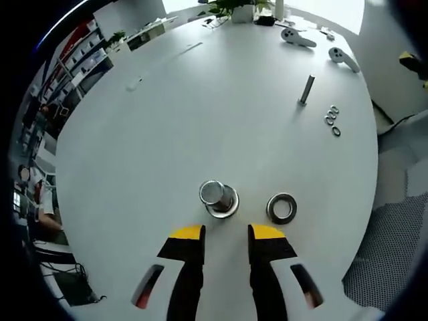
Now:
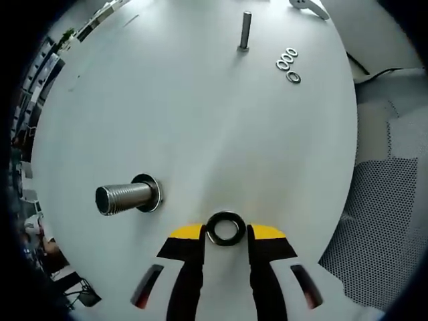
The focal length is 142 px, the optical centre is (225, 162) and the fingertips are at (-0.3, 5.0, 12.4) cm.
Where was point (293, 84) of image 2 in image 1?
[334, 137]
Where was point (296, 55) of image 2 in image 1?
[337, 111]
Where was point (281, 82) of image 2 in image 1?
[326, 134]
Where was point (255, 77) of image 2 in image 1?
[309, 128]
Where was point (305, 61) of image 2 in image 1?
[343, 117]
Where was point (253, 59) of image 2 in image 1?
[308, 113]
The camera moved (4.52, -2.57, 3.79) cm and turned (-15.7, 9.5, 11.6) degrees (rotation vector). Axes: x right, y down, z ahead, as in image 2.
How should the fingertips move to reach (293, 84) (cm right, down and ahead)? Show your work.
In image 1: (334, 137)
Lens distortion: too large to triangulate
Estimated depth ≈ 13.6 cm
Right of the camera ≈ 8.1 cm
Down from the camera ≈ -9.3 cm
Offset = (right, down, depth) - fingertips = (8.1, -9.3, 13.6) - (-0.3, 5.0, 12.4) = (8.4, -14.3, 1.2) cm
If I closed now, would that point be between the fingertips? no
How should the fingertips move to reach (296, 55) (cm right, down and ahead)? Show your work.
In image 1: (337, 111)
Lens distortion: too large to triangulate
Estimated depth ≈ 14.1 cm
Right of the camera ≈ 10.3 cm
Down from the camera ≈ -15.6 cm
Offset = (right, down, depth) - fingertips = (10.3, -15.6, 14.1) - (-0.3, 5.0, 12.4) = (10.6, -20.6, 1.7) cm
If I closed now, would that point be between the fingertips? no
